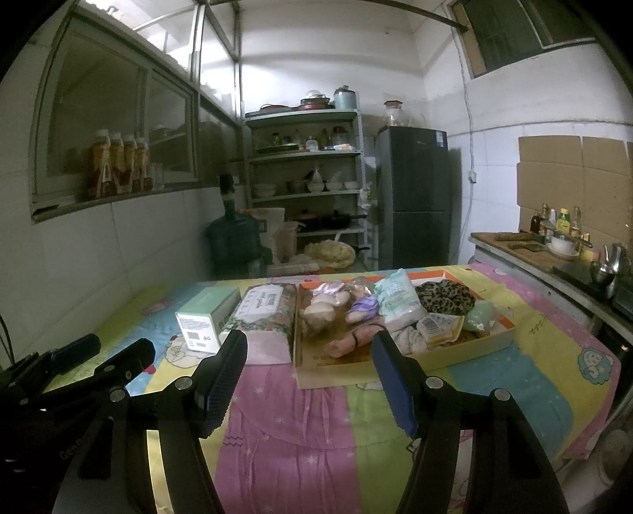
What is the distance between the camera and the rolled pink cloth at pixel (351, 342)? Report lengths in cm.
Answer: Approx. 27.8 centimetres.
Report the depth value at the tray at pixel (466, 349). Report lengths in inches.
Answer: Approx. 9.3 inches.
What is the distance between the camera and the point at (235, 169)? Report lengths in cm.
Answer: Approx. 188.3 centimetres.
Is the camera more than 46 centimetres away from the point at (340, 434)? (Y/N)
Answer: N.
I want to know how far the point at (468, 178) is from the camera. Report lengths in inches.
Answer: Approx. 66.2 inches.
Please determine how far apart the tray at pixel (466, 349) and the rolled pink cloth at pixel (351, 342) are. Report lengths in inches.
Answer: Approx. 5.6 inches.
